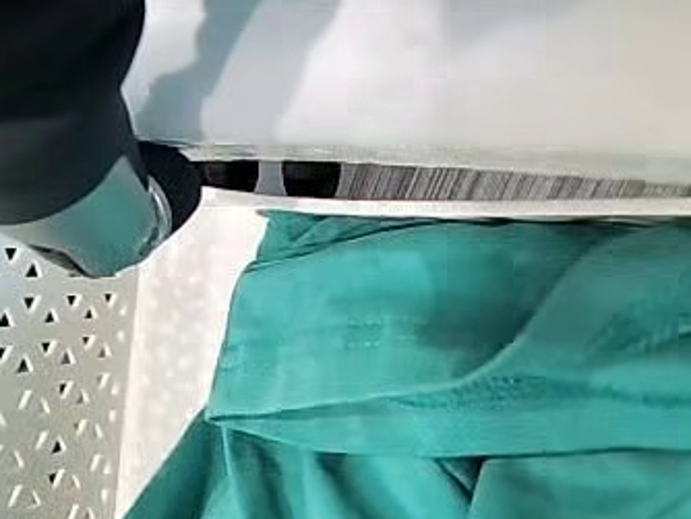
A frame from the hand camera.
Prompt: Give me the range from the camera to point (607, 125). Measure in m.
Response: 0.083

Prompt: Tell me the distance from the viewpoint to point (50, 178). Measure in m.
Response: 0.068

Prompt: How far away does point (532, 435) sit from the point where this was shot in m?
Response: 0.137

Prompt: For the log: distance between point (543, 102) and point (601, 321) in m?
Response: 0.061

